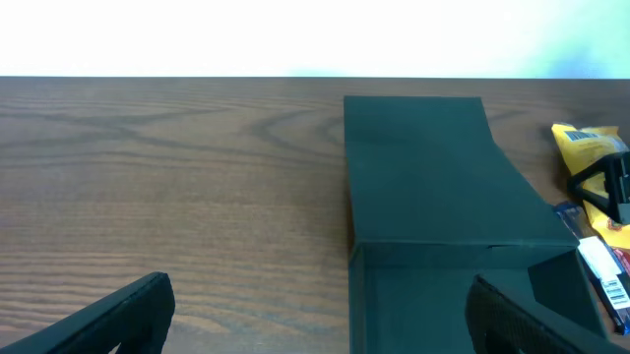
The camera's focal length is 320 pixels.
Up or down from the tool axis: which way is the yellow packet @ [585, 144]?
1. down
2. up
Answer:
1. down
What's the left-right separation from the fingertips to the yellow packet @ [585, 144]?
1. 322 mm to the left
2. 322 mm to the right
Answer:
2. 322 mm to the right
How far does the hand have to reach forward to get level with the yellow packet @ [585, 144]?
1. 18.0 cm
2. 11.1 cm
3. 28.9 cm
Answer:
3. 28.9 cm
